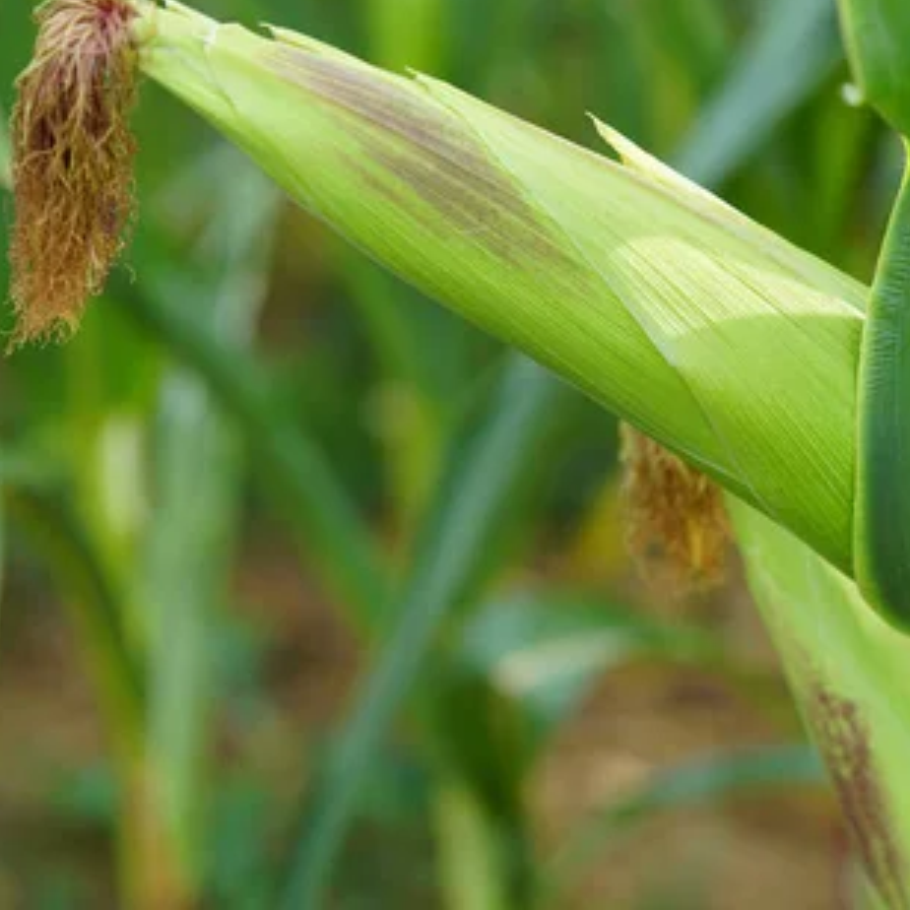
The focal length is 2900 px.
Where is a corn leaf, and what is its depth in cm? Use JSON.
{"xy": [521, 444], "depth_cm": 93.3}
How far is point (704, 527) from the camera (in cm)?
66.1
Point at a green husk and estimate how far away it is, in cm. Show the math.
Location: (559, 258)
Edges: (140, 4), (849, 429)
Size in pixels = √((849 - 140)² + (429 - 4)²) = 827 px
Actual size ≈ 16.0 cm
Depth = focal length · actual size / size in pixels = 2900 · 16.0 / 827 = 56.1 cm
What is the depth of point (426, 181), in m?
0.560
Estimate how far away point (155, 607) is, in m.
1.235
